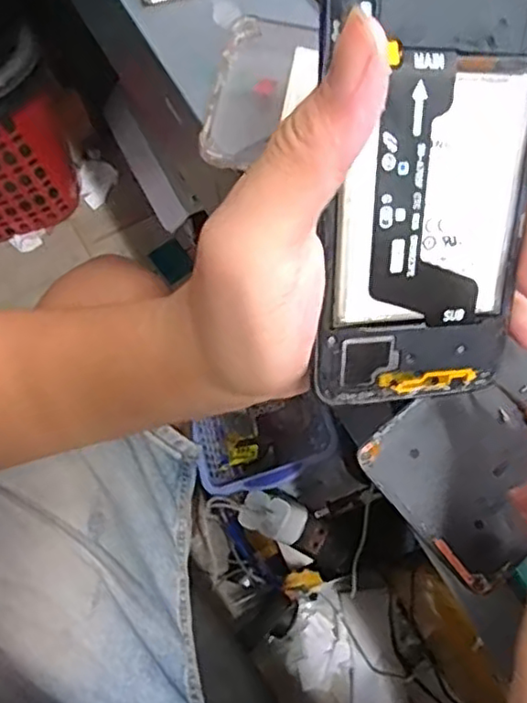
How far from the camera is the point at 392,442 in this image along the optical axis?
0.251 meters

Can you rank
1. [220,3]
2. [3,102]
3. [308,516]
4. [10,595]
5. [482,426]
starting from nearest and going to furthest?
[482,426] < [220,3] < [10,595] < [308,516] < [3,102]

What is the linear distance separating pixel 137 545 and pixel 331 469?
328mm

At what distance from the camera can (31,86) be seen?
828mm

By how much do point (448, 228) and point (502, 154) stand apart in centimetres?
2.8

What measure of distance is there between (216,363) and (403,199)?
0.261 ft

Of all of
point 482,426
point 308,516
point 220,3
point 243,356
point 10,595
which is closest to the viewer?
point 243,356

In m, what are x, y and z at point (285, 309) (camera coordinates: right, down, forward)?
(0.007, -0.012, 0.190)

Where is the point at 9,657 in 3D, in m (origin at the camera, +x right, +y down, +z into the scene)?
(-0.166, 0.202, 0.432)

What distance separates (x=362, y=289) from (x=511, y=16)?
91mm

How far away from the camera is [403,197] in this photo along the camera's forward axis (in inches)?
7.91

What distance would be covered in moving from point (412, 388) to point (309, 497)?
1.823ft

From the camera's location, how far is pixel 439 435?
253 millimetres

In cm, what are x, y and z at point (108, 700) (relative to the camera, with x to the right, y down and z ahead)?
(-10.5, 24.0, 44.3)

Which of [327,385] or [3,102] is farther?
[3,102]

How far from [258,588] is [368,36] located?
881mm

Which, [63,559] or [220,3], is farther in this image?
[63,559]

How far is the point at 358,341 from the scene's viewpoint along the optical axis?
21.9 centimetres

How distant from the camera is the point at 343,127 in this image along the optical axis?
0.534ft

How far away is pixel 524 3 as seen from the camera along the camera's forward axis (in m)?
0.187

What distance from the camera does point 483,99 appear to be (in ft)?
0.641

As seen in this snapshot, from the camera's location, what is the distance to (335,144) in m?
0.165

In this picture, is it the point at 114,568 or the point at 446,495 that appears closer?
the point at 446,495
